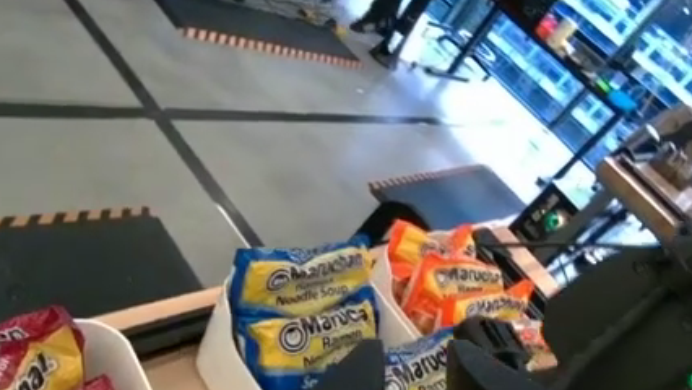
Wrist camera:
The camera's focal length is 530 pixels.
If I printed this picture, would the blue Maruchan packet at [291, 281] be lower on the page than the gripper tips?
No.
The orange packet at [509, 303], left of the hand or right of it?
Right, I think.
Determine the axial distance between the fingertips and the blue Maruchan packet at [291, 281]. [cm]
The blue Maruchan packet at [291, 281]: 25.2 centimetres.
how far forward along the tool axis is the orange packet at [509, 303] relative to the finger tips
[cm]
The orange packet at [509, 303] is 37.6 centimetres ahead.
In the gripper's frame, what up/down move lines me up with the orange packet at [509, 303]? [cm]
It's 14.5 centimetres down in the gripper's frame.
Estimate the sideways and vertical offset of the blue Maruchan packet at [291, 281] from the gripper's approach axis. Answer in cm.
It's 6.5 centimetres left and 7.6 centimetres down.
